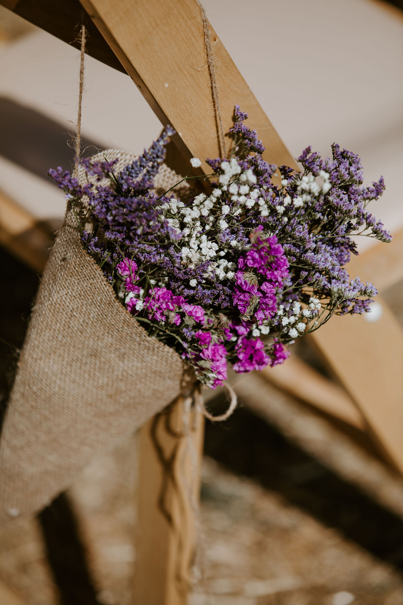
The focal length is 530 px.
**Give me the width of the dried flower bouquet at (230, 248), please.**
Roughly 6.9 inches.

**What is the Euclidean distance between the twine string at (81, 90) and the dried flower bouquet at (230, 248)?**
Around 4.8 inches, point to point.

